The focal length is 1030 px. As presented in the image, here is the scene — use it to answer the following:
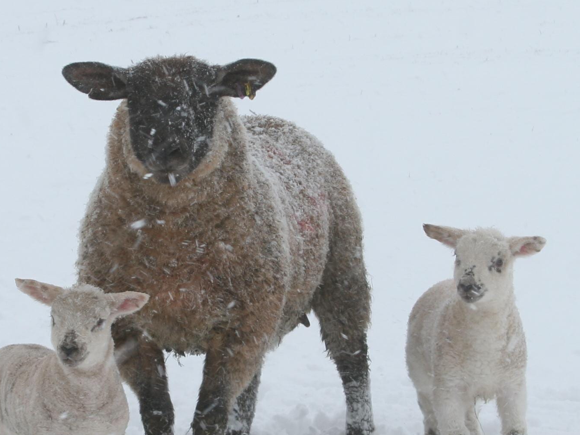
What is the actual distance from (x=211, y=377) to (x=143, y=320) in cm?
48

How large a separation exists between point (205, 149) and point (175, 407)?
8.59 ft

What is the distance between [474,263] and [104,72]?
2086mm

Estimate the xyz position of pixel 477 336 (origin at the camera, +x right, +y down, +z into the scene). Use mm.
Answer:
(956, 608, 5335)

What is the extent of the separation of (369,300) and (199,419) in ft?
5.79

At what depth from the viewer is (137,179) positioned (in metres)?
5.24

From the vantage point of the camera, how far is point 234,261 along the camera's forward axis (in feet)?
17.4

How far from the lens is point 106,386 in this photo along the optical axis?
4.66m

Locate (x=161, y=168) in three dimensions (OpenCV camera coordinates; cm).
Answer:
(-62, -23, 495)

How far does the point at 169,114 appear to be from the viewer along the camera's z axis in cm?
499

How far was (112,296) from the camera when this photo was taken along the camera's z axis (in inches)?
178

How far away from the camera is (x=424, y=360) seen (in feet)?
18.7

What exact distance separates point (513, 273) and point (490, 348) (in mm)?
569

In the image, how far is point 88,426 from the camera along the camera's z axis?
15.0ft

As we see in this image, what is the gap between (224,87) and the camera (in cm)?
530

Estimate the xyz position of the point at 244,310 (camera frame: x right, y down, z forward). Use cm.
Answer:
(-24, 49, 537)

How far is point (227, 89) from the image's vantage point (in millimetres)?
5311
